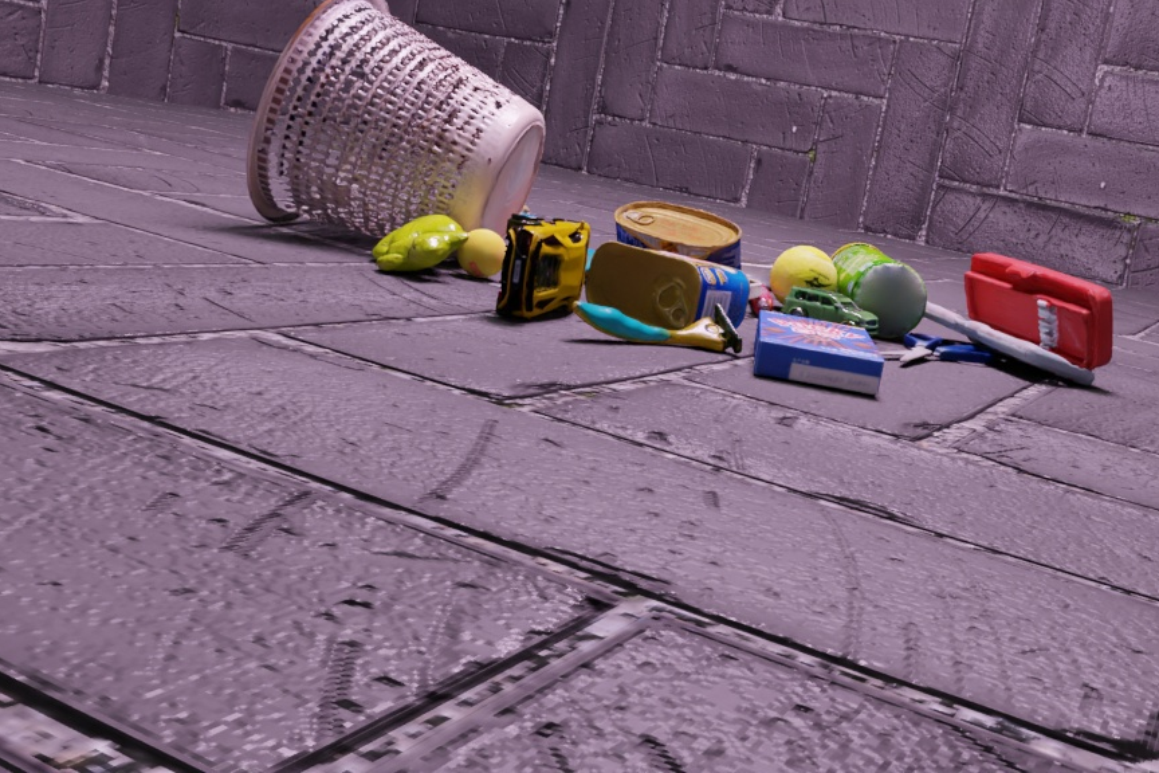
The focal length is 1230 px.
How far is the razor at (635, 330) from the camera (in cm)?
85.2
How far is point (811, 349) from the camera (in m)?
0.874
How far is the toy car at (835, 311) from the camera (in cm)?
109.7
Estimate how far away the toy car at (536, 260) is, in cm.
90.4
